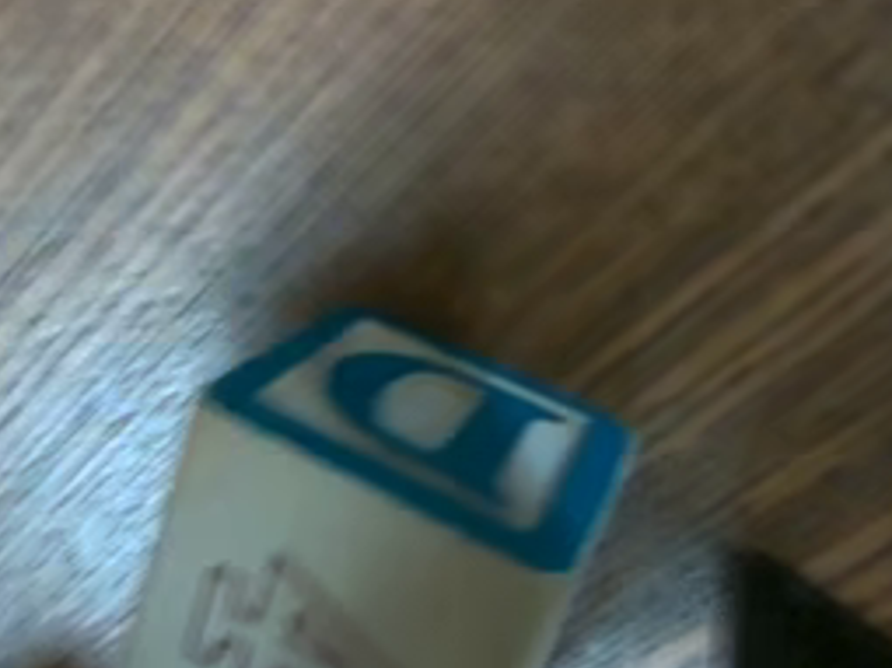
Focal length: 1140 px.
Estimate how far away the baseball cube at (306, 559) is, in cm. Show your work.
Actual span ≈ 2.9 cm
Edges: (174, 503), (544, 660)
Span in pixels = sqrt((544 - 174)^2 + (660 - 503)^2) = 402 px
Distance from the camera = focal length * actual span / span in pixels = 1140 * 2.9 / 402 = 8.2 cm
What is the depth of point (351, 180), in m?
0.111
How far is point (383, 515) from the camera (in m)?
0.079
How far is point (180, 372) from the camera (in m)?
0.121
